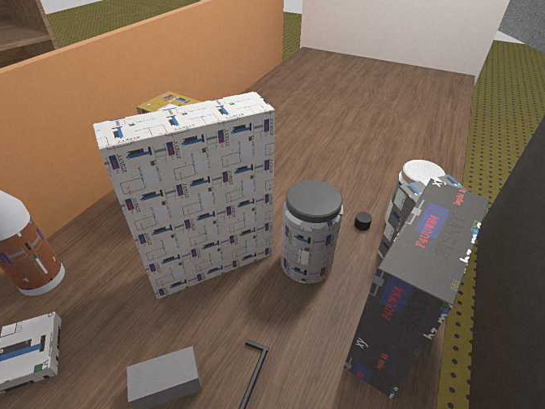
From the camera's viewpoint, the closer of the block near <163, 379> and the spot at pixel <133, 251> is the block near <163, 379>.
Seen from the camera, of the spot at pixel <336, 20> and the spot at pixel <167, 376> the further one is the spot at pixel <336, 20>.
Going straight from the bottle near <9, 234> to the block near <163, 379> covers 0.275 meters.
Along the camera's viewing axis, the box near <195, 186> is 0.423 meters out.
Of the two, the spot at pixel <469, 334> and the bottle near <9, 234>, the farther is the spot at pixel <469, 334>.
Measured from the camera, the spot at pixel <366, 325> is 0.364 meters away.
Given the spot at pixel <134, 216> and the spot at pixel <336, 268>, the farther one from the lens is the spot at pixel <336, 268>.
